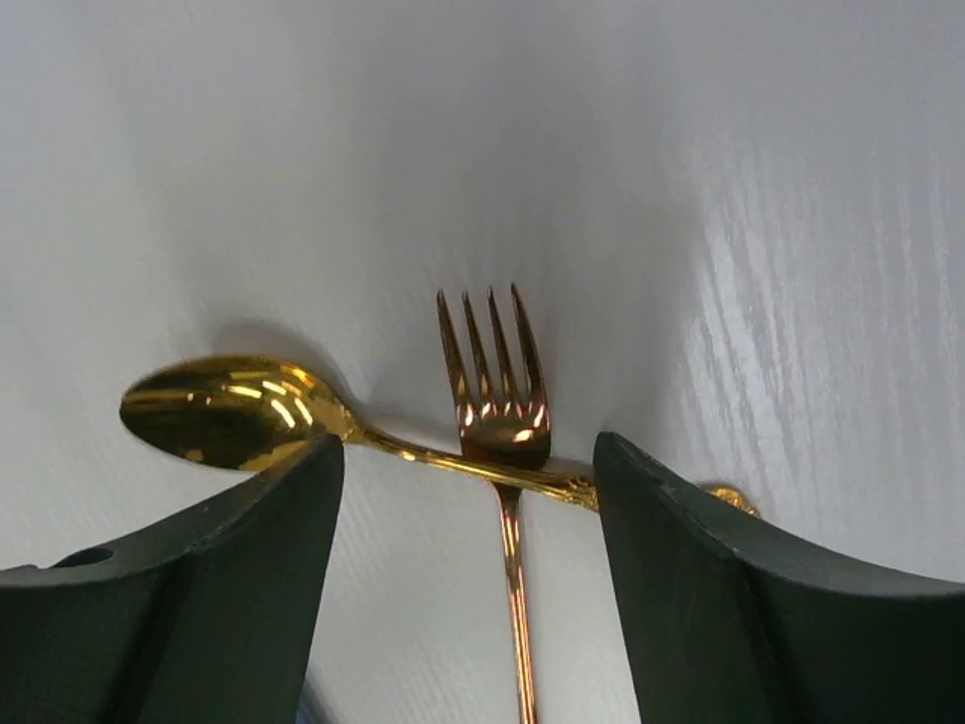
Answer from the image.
Query: With the camera looking straight north, which compass direction, west or east, leads from the gold metal spoon located at 228,412 toward the copper-gold metal fork located at 507,435?
Result: East
Query: If the copper-gold metal fork located at 507,435 and the gold metal spoon located at 228,412 were packed into a tray keeping their left-to-right order from the photo, which end would the copper-gold metal fork located at 507,435 go in, right or left?
Result: Right
